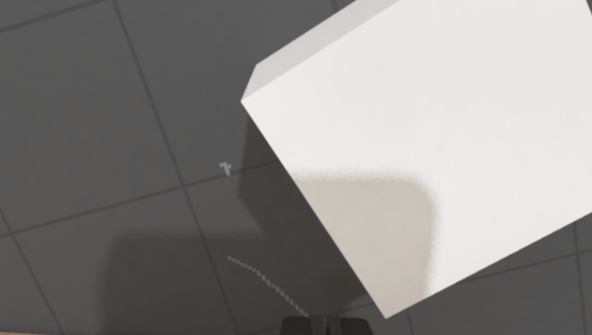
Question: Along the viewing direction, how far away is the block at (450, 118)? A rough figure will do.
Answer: around 0.06 m

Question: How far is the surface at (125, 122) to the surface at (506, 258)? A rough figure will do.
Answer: around 0.09 m

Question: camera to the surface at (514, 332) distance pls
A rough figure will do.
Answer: around 0.12 m

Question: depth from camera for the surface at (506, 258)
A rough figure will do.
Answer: around 0.11 m

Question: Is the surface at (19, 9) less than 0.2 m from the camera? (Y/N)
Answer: Y

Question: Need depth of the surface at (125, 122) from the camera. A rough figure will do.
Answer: around 0.09 m

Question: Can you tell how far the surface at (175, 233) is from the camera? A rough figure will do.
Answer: around 0.10 m

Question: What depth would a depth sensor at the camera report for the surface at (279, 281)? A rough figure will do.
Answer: around 0.11 m

